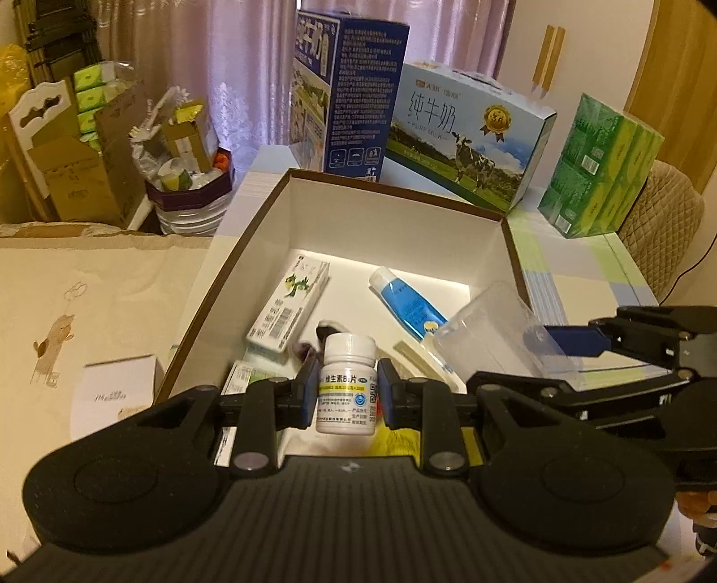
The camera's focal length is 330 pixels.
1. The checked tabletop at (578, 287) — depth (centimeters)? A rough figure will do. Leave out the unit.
45
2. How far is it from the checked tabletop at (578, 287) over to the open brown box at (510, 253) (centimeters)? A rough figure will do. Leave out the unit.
26
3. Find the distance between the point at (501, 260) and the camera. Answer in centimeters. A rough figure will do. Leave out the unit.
32
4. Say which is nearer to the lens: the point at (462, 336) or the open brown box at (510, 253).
point at (462, 336)
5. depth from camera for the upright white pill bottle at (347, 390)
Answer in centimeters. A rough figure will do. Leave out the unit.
14
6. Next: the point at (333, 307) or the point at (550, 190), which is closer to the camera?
point at (333, 307)
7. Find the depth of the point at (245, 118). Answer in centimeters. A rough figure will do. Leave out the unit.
135
